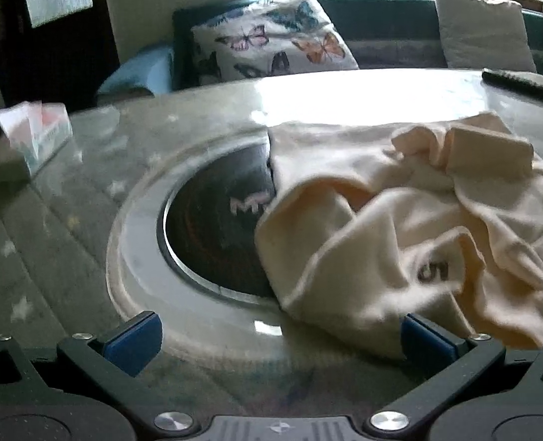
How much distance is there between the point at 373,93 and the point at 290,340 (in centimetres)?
40.5

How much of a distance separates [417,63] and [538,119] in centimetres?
156.1

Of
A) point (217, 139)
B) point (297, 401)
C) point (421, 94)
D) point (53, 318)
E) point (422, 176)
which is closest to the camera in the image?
point (297, 401)

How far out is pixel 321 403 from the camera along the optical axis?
171 millimetres

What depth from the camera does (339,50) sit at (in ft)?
4.914

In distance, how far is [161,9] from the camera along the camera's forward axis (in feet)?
5.444

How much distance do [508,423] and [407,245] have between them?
199mm

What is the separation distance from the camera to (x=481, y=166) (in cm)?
28.3

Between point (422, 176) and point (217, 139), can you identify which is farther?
point (217, 139)

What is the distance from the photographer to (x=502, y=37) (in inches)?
60.58

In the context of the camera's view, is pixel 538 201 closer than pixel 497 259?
No

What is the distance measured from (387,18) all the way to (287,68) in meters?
0.719

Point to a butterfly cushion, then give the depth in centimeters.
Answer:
(275, 38), 143.8 centimeters

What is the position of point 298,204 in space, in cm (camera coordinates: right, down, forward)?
(1.9, -1.1, 26.1)

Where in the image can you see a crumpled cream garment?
(419, 234)

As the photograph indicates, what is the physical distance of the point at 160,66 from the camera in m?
1.377

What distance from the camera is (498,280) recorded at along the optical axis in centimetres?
19.8

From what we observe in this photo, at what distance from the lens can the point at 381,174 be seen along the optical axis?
292 millimetres

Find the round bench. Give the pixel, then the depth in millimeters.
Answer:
(30, 254), 286 millimeters

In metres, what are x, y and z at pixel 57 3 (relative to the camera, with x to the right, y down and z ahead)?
(-1.429, -1.440, 1.832)

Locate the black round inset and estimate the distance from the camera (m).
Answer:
(215, 224), 0.302 m
